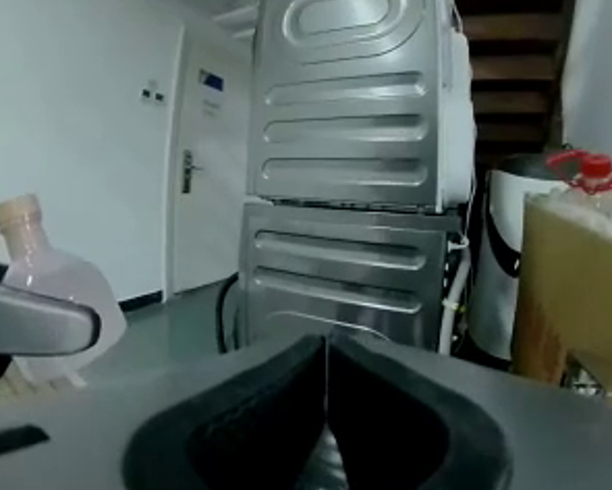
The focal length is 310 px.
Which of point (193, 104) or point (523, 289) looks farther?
point (193, 104)

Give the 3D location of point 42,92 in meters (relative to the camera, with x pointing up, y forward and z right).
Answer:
(0.769, 1.344, -1.500)

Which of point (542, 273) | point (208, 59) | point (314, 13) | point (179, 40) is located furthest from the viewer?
point (208, 59)

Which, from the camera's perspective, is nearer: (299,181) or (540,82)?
(299,181)

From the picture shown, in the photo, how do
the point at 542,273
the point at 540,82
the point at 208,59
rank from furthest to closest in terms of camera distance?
the point at 208,59
the point at 540,82
the point at 542,273

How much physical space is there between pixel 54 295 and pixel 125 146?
2.14m

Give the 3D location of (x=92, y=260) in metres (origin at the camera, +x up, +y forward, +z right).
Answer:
(-0.144, 1.839, -1.354)

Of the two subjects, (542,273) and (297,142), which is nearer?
(542,273)

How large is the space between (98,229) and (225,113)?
4.719 feet

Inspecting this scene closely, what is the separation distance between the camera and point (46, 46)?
50.13 inches

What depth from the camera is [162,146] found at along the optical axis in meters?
2.13

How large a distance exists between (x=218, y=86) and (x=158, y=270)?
1605 mm

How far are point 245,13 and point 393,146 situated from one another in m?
2.33

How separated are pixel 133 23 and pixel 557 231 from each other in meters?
2.50

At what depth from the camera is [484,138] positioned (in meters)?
2.00

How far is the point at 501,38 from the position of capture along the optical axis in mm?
1275

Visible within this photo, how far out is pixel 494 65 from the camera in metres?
1.50

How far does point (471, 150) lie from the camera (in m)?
0.59

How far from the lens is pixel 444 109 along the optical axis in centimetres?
57.1

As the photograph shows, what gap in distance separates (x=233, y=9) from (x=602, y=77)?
2719 mm

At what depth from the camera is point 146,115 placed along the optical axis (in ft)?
6.42

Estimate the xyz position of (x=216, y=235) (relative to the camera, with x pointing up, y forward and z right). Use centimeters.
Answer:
(7.0, 275.4, -78.6)

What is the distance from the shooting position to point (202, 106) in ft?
7.72
